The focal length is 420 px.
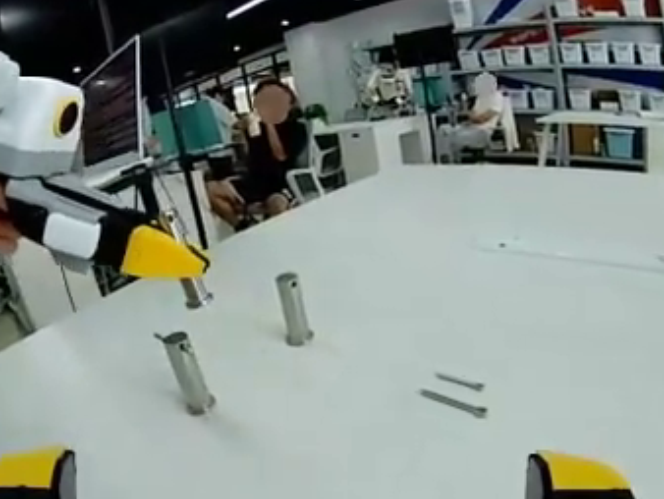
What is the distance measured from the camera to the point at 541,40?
414.1 centimetres

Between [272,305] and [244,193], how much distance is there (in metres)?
2.139

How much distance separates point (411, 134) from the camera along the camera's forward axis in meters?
3.938

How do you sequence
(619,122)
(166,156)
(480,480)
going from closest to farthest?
(480,480), (166,156), (619,122)

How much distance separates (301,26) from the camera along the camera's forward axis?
5.768 m

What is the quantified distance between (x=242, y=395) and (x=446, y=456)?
0.546 ft

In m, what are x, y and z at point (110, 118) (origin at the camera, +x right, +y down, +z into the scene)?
(-0.447, -0.279, 0.743)

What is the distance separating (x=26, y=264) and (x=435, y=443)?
2.078 meters

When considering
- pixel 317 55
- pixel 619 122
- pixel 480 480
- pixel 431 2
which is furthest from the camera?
pixel 317 55

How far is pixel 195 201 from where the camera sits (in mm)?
1989

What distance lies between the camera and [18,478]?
3.72 inches

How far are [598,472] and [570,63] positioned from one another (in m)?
5.141

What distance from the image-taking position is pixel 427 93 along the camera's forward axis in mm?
3776

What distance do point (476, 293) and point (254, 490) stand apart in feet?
0.955

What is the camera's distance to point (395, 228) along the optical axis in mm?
652

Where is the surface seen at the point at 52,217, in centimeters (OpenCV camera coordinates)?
(-15.1, -2.0, 18.9)

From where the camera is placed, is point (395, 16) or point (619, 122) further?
point (395, 16)

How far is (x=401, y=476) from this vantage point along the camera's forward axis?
0.213 metres

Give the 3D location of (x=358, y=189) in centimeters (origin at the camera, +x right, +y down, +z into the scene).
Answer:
(6.5, -14.3, 98.7)

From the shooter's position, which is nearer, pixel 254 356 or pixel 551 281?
pixel 254 356

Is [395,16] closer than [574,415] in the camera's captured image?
No

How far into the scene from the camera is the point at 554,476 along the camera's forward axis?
0.392 feet

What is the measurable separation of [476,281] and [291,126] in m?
2.370
